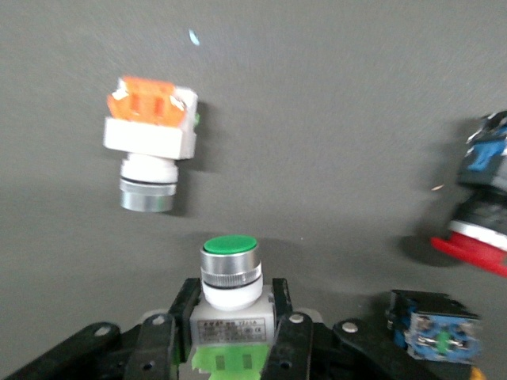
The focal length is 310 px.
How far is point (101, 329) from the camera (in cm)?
10.9
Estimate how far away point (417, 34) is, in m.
0.160
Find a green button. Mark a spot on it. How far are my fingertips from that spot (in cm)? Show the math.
Where the fingertips would meet: pixel (236, 309), depth ≈ 16.4 cm
Green button: pixel (230, 245), depth ≈ 13.9 cm
Ahead = object depth - fingertip depth = 13.9 - 16.4 = -2.5 cm
Right of the fingertips ≈ -0.1 cm
Down from the fingertips ≈ -3.9 cm
Straight-line distance = sqrt(ahead^2 + right^2 + down^2) = sqrt((-2.5)^2 + (-0.1)^2 + (-3.9)^2) = 4.6 cm
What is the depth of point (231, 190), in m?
0.176
